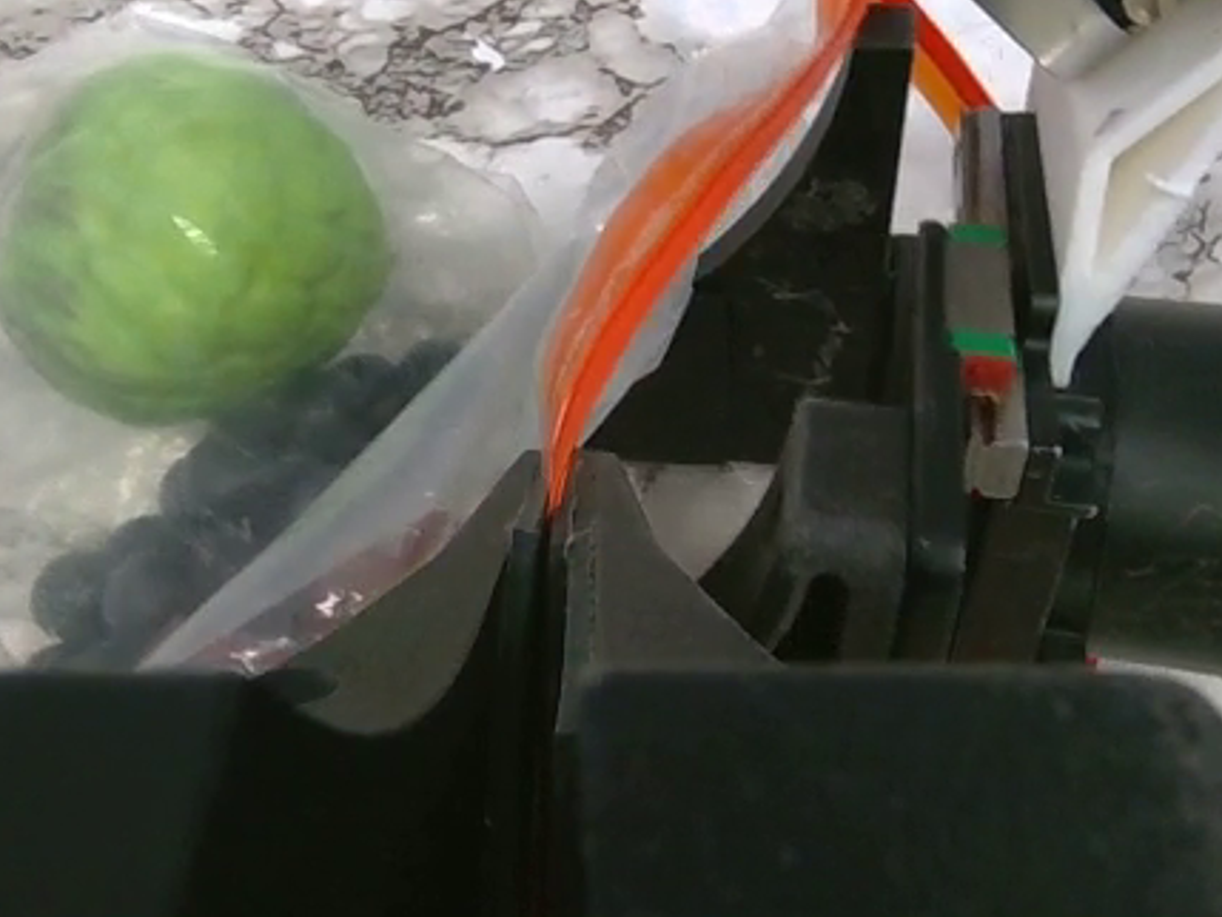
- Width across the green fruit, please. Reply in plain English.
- Roughly 7.4 centimeters.
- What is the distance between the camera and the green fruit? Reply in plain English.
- 20.5 centimeters from the camera.
